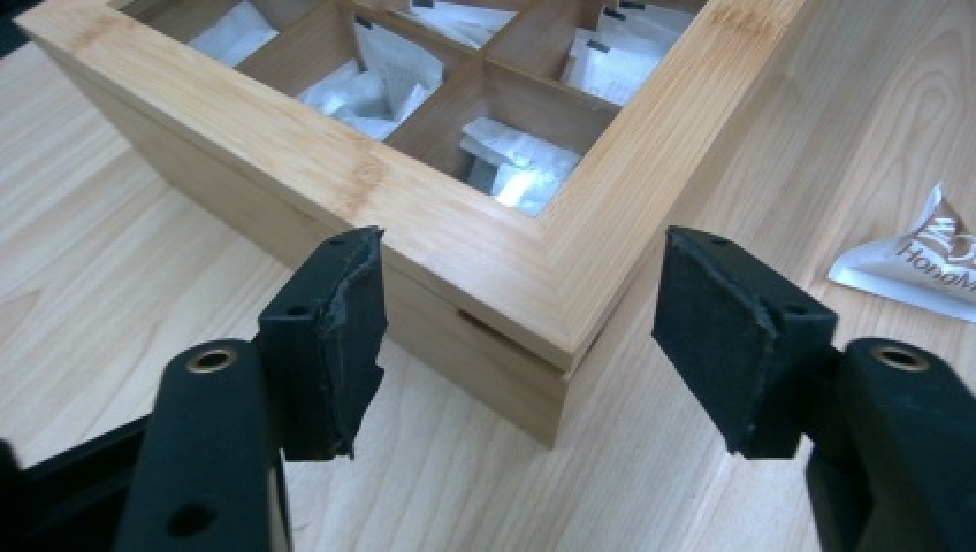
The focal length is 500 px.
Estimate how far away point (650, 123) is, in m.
0.130
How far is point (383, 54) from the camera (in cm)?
18.7
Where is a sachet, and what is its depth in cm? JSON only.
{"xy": [910, 247], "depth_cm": 17.7}
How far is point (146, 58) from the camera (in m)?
0.162
